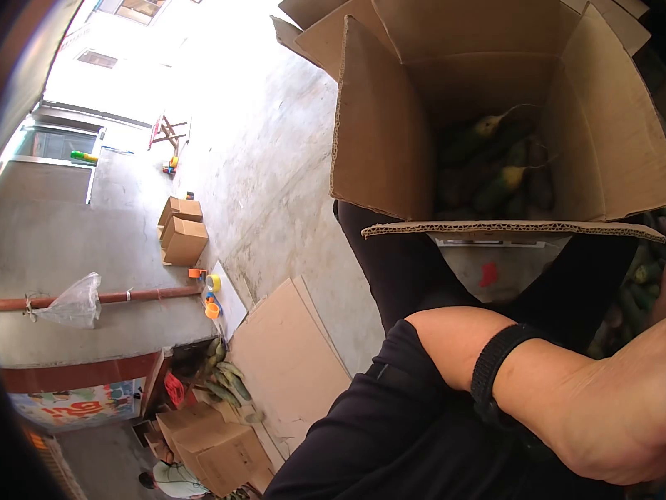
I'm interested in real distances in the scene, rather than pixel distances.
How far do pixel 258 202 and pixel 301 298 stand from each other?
0.519 metres

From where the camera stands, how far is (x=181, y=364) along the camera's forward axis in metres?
1.880

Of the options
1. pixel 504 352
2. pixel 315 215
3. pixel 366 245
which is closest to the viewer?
pixel 504 352

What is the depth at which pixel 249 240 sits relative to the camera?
1241 mm

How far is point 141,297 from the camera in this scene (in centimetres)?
115.1

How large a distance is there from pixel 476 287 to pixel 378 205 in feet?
1.851

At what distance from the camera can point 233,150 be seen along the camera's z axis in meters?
1.400

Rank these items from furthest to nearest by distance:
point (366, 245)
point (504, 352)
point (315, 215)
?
point (315, 215), point (366, 245), point (504, 352)

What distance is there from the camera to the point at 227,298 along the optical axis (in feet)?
4.395

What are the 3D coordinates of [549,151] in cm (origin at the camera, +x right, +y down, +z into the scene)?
(51.6, -24.7, 42.5)

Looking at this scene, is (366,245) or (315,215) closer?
(366,245)

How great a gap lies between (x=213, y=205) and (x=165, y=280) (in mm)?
570

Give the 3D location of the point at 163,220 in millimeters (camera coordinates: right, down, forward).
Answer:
(-1145, -189, 1438)

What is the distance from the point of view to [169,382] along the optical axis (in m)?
1.423

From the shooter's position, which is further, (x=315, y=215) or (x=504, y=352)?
(x=315, y=215)

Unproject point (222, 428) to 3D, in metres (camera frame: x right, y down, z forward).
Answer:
(-0.925, 1.368, 1.517)

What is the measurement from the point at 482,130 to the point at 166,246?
168.8cm

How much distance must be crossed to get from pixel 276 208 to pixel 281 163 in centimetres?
20.9

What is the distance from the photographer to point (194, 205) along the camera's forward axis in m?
1.573

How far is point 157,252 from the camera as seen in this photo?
1.421 meters

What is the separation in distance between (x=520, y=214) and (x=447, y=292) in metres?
0.281

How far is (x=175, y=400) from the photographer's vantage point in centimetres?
140.6
